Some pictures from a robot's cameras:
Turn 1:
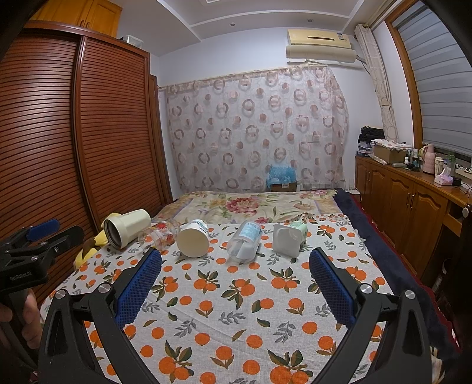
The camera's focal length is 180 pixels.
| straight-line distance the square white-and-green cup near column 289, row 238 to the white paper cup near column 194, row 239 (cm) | 19 |
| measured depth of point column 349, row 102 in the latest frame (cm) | 168 |
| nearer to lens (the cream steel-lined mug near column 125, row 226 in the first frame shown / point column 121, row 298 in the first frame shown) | point column 121, row 298 in the first frame shown |
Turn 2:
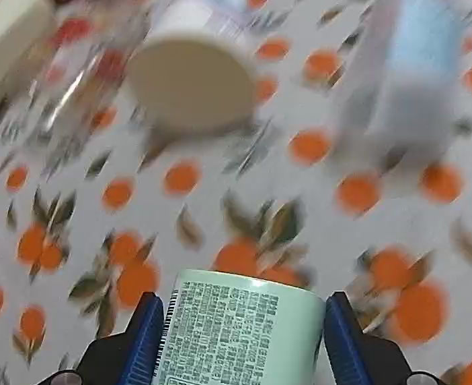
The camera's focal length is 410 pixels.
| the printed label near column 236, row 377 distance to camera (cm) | 9 |
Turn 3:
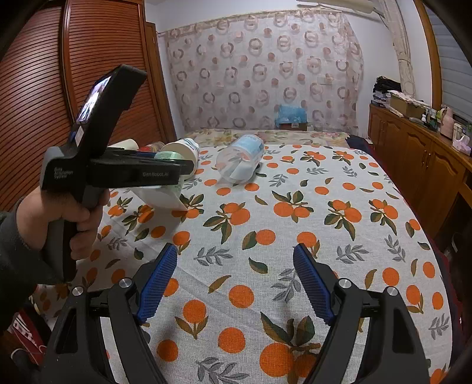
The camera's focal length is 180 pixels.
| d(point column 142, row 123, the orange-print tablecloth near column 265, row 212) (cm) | 126 |
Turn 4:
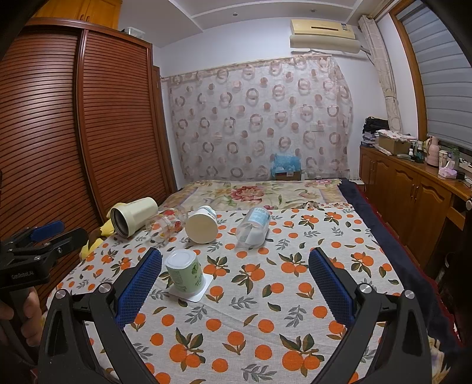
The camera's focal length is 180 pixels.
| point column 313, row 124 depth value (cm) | 188 |
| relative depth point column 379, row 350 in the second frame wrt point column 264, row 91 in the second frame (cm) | -15 |
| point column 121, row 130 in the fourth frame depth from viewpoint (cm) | 96 |
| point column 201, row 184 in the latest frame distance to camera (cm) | 162 |
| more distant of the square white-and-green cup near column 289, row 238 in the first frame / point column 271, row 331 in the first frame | square white-and-green cup near column 289, row 238 in the first frame |
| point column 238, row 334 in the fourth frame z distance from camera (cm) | 18 |
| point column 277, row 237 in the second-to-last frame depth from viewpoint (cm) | 18 |
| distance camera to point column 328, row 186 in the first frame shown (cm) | 204 |
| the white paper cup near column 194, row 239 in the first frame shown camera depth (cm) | 37 |
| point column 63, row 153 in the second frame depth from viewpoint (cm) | 27 |
